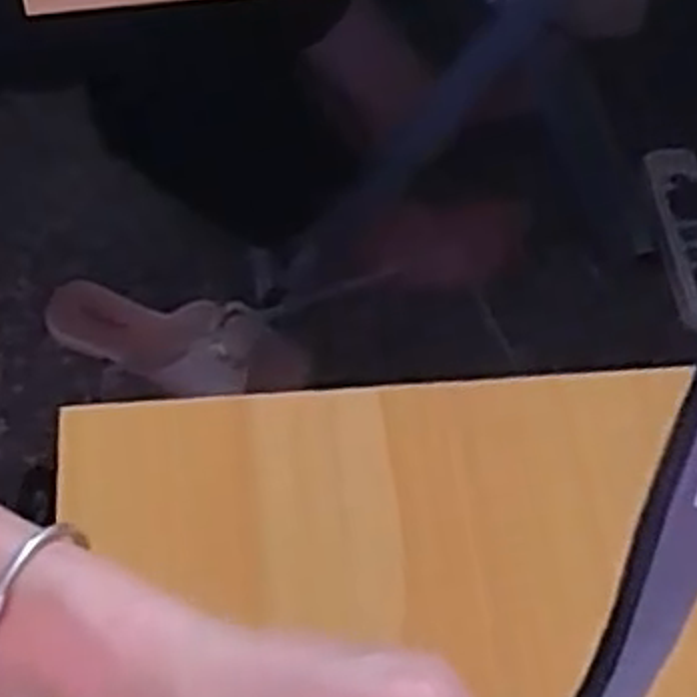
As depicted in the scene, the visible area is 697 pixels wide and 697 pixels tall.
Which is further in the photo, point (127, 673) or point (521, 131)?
point (521, 131)

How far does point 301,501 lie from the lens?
0.462m

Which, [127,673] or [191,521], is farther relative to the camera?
[191,521]

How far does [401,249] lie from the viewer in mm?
1000

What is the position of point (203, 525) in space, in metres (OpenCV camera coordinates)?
(-0.058, 0.070, 0.459)

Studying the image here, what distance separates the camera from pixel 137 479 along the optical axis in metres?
0.454

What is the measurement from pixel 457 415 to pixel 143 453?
0.123 m

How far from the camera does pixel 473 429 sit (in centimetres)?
45.7

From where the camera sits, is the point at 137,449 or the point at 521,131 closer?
the point at 137,449

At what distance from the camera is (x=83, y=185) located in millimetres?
1109

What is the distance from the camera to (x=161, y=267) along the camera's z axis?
110.1cm

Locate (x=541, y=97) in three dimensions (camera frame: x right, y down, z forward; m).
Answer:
(0.178, -0.233, 1.085)

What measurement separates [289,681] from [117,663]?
0.044 m

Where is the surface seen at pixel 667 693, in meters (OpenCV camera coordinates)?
(0.103, 0.112, 0.390)

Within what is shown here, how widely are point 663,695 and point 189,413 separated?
0.195 metres

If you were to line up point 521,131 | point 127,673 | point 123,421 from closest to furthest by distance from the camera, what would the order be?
point 127,673
point 123,421
point 521,131

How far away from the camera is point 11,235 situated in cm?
113.4

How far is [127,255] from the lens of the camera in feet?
3.626

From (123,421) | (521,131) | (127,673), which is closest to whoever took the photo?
(127,673)

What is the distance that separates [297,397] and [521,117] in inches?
27.96

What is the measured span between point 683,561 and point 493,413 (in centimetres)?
21.7

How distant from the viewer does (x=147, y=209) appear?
1105 mm

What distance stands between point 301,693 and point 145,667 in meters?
0.041
